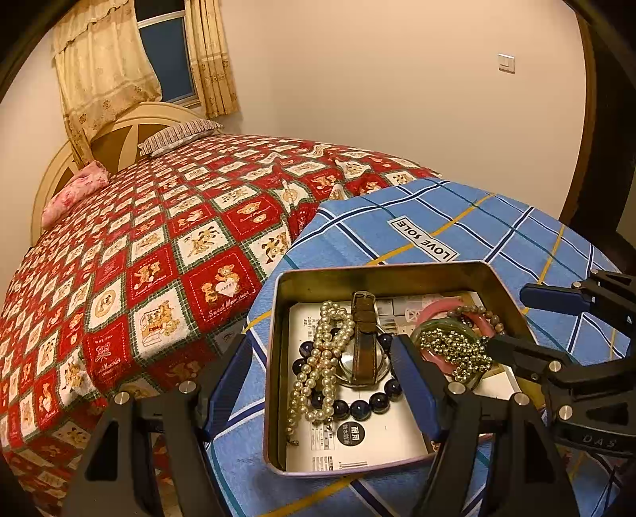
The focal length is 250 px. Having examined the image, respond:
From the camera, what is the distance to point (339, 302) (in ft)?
0.737

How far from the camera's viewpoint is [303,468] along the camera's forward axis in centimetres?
11.9

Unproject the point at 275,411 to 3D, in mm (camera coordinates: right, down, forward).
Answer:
(-28, 84, 131)

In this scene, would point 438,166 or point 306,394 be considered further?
point 438,166

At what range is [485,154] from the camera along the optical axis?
951mm

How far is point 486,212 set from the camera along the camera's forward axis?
0.323m

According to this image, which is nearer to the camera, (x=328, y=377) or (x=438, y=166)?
(x=328, y=377)

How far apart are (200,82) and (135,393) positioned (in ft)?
7.082

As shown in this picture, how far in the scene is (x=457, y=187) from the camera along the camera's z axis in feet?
1.229

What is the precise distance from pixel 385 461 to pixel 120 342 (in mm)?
310

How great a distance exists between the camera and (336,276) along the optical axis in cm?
20.0

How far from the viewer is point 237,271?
0.298 meters

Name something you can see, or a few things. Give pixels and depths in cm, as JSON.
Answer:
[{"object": "blue checked cloth", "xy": [497, 223], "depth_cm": 30.4}, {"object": "bed", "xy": [159, 239], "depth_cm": 35.4}]

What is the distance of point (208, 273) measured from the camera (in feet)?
0.966

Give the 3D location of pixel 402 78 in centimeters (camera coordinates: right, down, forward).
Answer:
(47.5, -113.3, 101.7)

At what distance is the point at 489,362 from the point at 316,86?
2.036m

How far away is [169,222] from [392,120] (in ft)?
4.644

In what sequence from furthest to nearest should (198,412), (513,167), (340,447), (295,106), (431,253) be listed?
(295,106) > (513,167) > (431,253) > (340,447) > (198,412)
